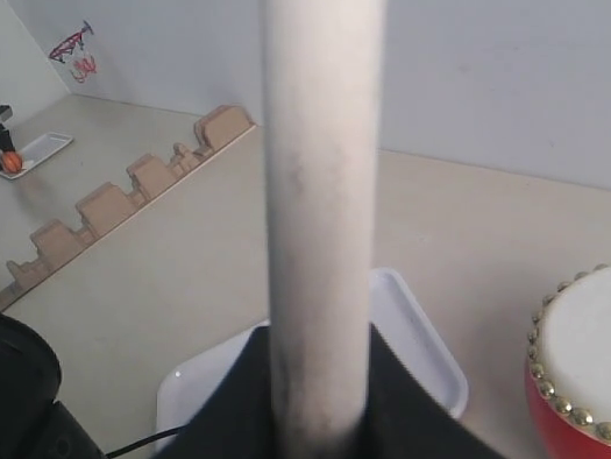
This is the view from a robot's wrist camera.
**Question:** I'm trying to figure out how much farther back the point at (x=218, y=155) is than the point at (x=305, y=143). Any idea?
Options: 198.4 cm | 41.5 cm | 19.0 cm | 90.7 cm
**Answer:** 90.7 cm

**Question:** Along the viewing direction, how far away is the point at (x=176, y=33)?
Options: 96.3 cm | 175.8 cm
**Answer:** 96.3 cm

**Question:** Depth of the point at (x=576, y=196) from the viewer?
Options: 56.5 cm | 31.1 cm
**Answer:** 56.5 cm

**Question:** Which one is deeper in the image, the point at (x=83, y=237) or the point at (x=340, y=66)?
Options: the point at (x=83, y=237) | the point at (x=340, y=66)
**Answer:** the point at (x=83, y=237)

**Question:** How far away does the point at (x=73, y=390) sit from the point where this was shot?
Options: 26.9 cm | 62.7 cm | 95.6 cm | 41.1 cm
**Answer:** 62.7 cm

